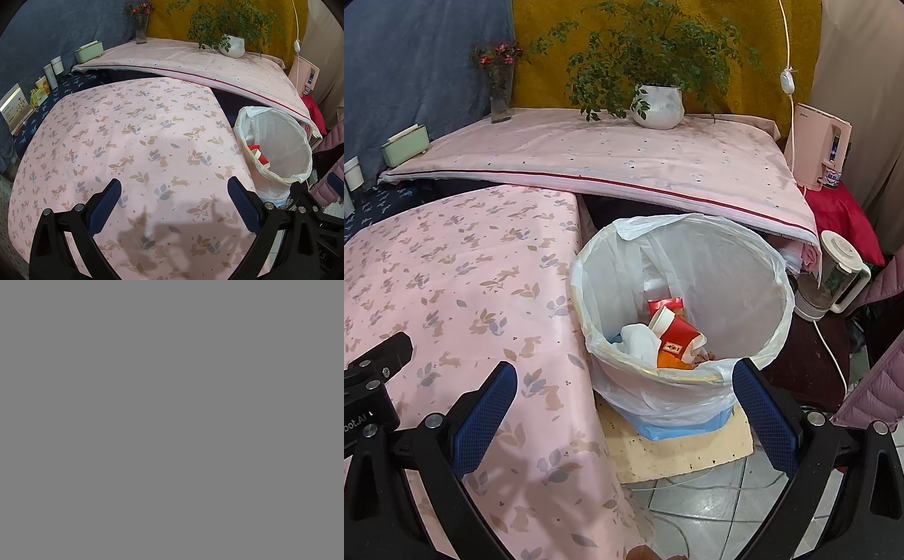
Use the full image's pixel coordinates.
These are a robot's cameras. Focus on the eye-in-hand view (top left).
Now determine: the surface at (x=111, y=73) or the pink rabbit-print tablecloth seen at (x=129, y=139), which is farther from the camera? The surface at (x=111, y=73).
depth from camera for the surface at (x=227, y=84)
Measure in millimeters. 394 mm.
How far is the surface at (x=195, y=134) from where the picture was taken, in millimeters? 284 mm.
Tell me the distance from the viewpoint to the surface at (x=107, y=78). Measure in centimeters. 72.9 cm.
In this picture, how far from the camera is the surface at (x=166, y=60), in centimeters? 47.9 cm.
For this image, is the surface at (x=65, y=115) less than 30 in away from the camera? Yep.
